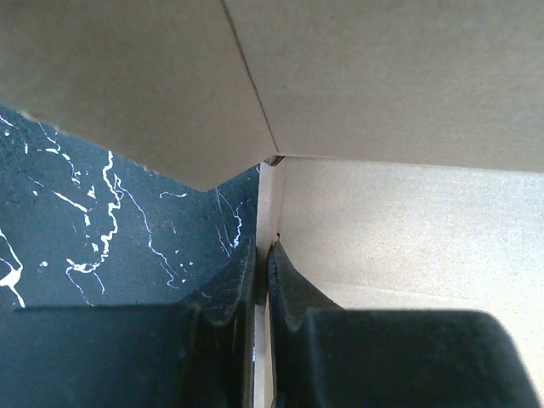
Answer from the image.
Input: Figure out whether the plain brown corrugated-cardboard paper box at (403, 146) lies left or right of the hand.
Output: right
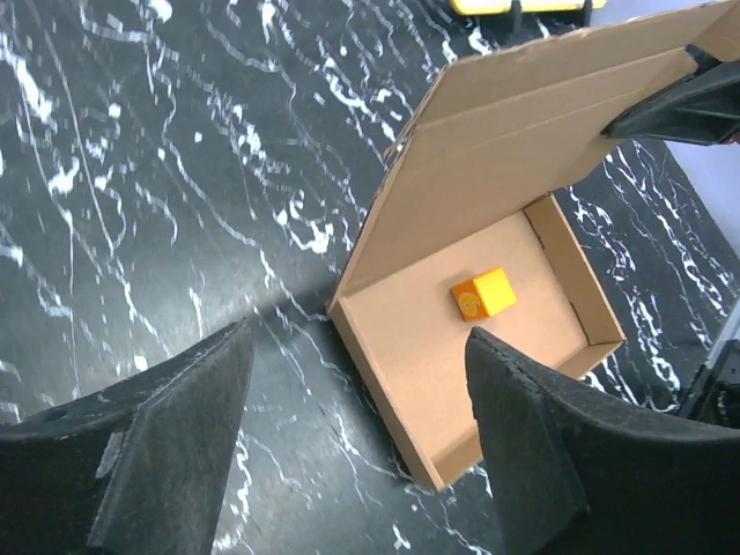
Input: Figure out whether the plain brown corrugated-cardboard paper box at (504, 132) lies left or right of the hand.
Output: right
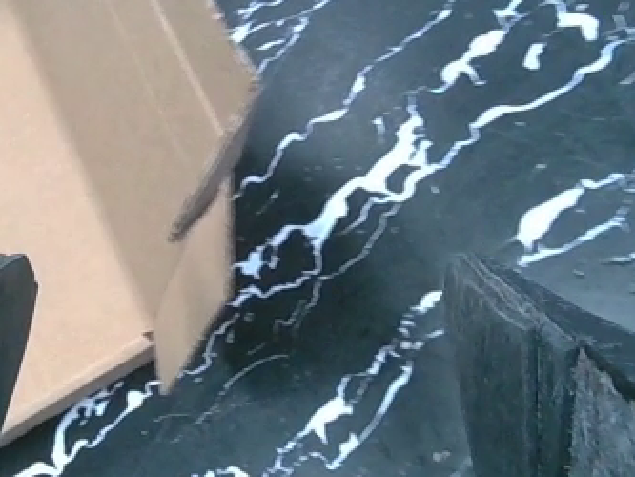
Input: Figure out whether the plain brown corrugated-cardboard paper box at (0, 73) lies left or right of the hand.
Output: left
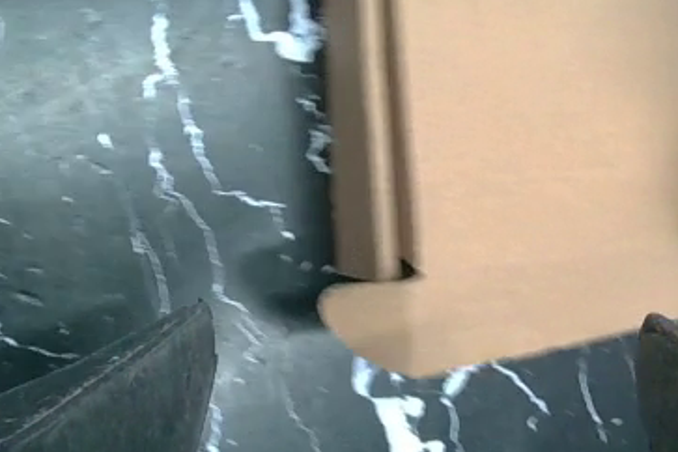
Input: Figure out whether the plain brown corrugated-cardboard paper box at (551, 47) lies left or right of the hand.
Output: right
